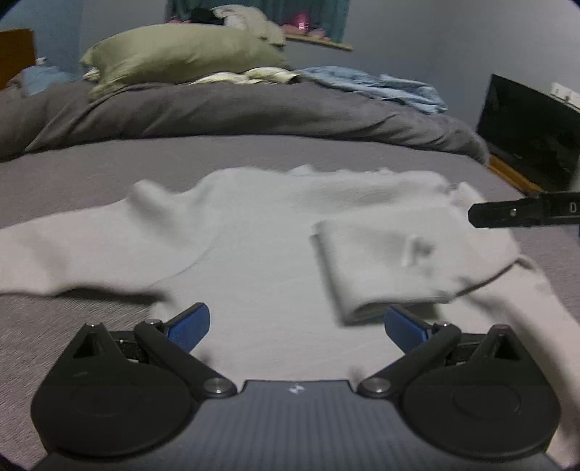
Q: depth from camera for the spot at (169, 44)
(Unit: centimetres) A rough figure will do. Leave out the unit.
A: 58
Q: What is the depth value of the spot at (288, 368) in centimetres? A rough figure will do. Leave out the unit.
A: 19
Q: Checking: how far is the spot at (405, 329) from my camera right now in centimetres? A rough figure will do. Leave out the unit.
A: 11
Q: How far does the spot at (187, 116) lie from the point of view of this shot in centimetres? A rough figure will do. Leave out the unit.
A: 54
